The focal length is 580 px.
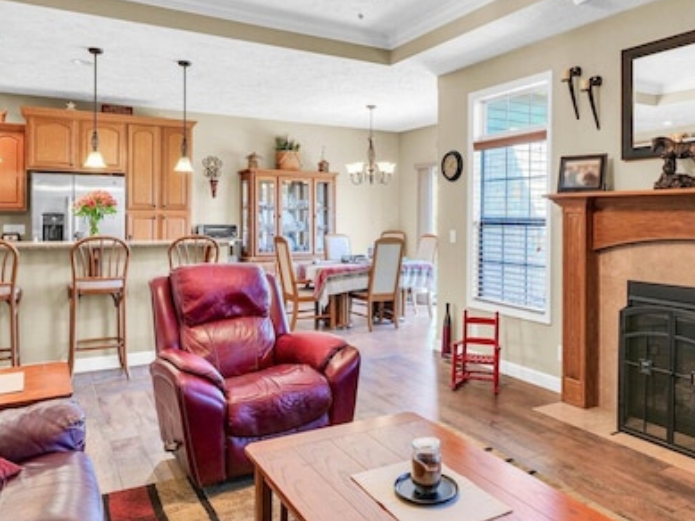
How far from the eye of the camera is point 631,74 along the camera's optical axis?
351 centimetres

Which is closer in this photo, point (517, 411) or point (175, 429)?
point (175, 429)

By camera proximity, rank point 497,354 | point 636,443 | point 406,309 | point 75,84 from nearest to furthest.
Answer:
point 636,443 → point 497,354 → point 75,84 → point 406,309

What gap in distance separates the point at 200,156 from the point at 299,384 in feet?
18.0

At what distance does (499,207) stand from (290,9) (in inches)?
90.5

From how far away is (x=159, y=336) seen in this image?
3.25 m

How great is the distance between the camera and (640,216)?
346 centimetres

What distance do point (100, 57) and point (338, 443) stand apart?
4298 mm

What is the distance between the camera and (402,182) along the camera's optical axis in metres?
9.26

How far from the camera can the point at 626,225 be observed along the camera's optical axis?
11.6ft

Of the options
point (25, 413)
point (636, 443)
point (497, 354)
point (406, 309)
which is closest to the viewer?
point (25, 413)

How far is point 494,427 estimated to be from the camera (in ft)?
11.7

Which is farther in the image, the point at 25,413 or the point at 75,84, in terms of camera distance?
the point at 75,84

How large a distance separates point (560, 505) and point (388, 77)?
14.9ft

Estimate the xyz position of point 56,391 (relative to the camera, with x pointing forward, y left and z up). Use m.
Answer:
(2.54, 1.19, -0.53)

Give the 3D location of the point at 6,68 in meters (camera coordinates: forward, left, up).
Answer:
(5.58, 3.19, 1.82)

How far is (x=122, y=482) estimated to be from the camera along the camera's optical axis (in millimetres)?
2957

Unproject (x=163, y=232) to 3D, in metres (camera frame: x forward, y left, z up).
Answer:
(7.12, 2.18, 0.35)

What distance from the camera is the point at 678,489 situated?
273cm

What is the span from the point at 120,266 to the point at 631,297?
3939mm

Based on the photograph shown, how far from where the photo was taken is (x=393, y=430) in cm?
237

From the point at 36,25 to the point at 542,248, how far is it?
4.05 meters

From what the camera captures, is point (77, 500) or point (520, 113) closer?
point (77, 500)
